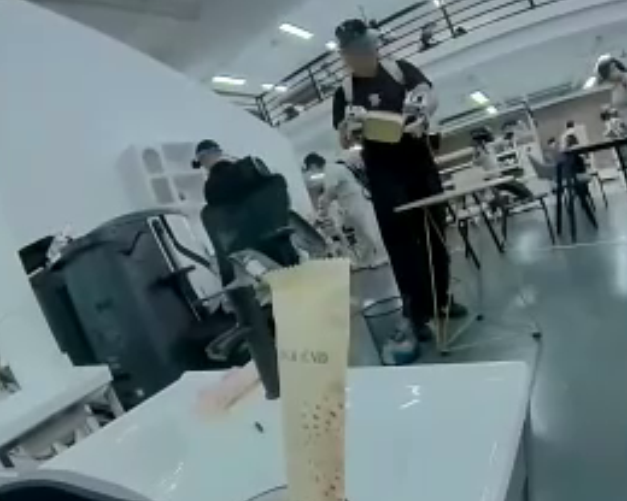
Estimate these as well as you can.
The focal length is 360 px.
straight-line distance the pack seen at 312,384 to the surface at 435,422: 253mm
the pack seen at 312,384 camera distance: 145mm
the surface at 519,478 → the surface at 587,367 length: 1066mm
